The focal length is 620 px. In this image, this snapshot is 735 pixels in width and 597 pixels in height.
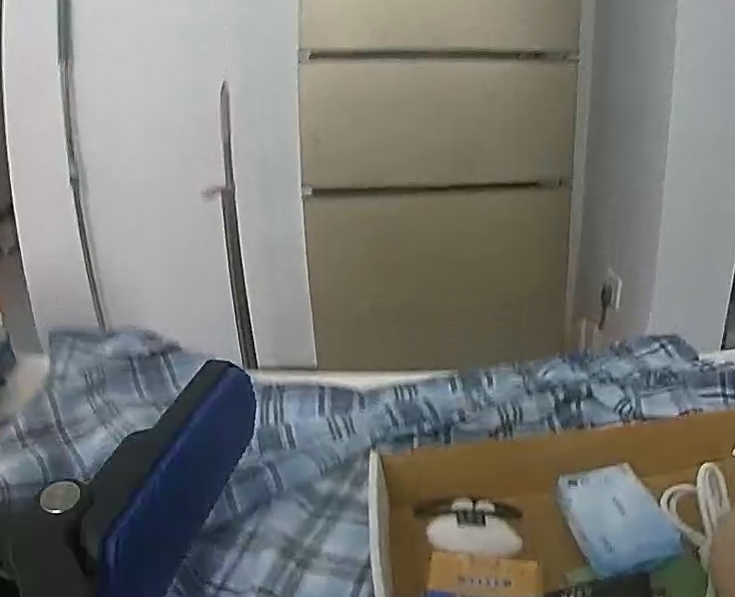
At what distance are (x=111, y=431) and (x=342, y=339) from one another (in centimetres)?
88.8

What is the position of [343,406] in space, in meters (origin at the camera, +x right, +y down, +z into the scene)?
(-0.019, 0.078, 0.442)

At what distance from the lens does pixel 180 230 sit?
5.486ft

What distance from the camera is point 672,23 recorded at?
1117 millimetres

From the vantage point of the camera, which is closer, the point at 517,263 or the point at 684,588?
the point at 684,588

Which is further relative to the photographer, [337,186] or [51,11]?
[51,11]

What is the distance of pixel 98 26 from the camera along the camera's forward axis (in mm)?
1445

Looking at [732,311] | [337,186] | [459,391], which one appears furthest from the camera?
[732,311]

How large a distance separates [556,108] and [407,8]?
343 mm

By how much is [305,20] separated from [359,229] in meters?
0.400

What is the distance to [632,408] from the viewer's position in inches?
16.37

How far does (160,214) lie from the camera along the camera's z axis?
1.651 meters

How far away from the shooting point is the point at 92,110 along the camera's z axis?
1.532m

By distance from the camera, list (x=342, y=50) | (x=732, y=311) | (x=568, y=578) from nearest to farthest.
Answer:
(x=568, y=578), (x=342, y=50), (x=732, y=311)

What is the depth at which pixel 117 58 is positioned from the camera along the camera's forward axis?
58.26 inches

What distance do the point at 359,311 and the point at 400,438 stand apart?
82.5 cm

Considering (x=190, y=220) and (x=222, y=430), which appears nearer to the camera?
(x=222, y=430)

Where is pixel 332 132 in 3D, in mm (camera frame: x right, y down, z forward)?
(-68, -296, 1093)

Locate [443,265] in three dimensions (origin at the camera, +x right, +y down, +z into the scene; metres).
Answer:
(0.148, -0.064, 1.199)

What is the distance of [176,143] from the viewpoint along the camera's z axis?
1.575m

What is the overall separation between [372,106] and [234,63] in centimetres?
61.0

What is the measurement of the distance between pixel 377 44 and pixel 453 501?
889mm

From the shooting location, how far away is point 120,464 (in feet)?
0.295
